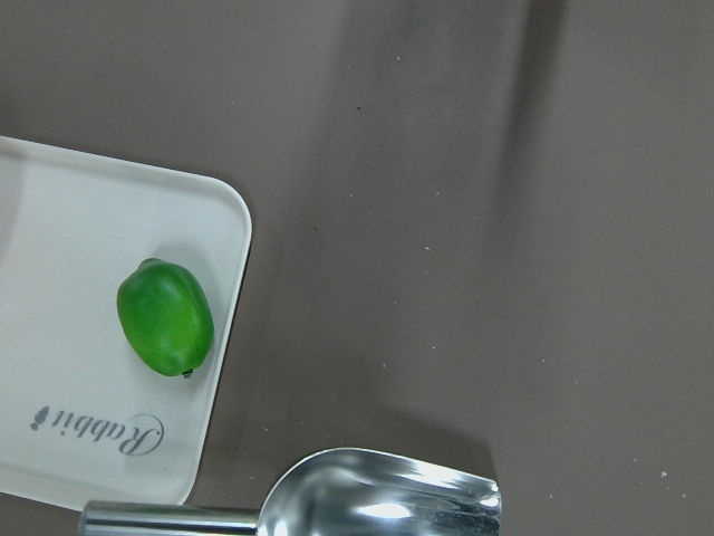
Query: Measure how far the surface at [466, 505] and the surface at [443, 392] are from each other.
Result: 6.6 centimetres
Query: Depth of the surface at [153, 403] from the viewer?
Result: 33.3 centimetres
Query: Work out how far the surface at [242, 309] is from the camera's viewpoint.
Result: 33.8 centimetres
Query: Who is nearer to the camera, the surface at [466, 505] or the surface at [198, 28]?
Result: the surface at [466, 505]
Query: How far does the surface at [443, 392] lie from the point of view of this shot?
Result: 32.8 centimetres
